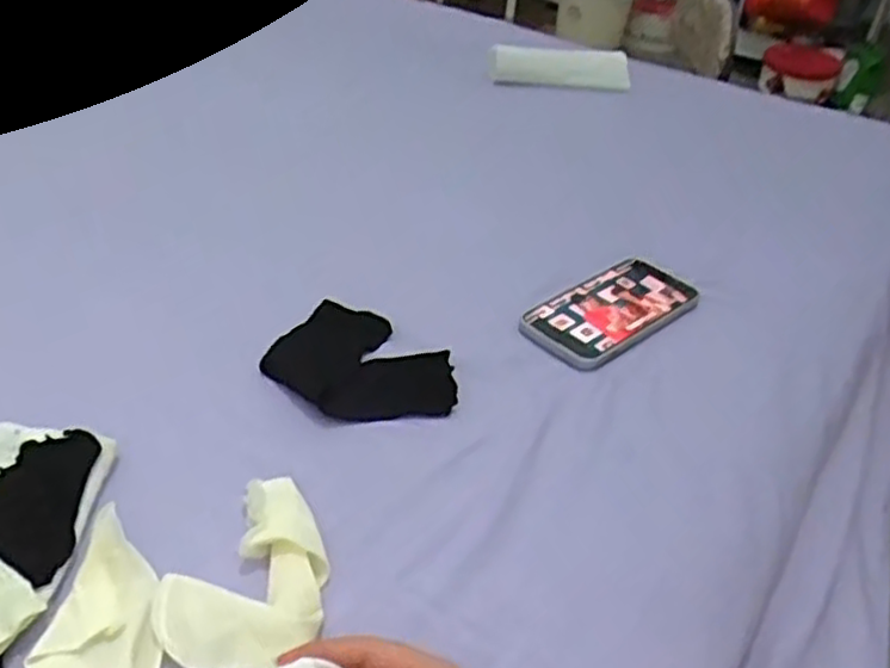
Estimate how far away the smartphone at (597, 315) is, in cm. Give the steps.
Edges: (543, 349), (677, 277)
Real size across the view: about 12.9 cm
Size in pixels = sqrt((677 - 543)^2 + (349 - 277)^2) = 152 px
Focal length: about 810 px
Depth = focal length * real size / size in pixels = 810 * 12.9 / 152 = 68.7 cm
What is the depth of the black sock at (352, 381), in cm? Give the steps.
Edges: (287, 332), (448, 415)
Real size across the view: about 13.5 cm
Size in pixels = sqrt((448 - 287)^2 + (415 - 332)^2) = 181 px
Depth = focal length * real size / size in pixels = 810 * 13.5 / 181 = 60.4 cm
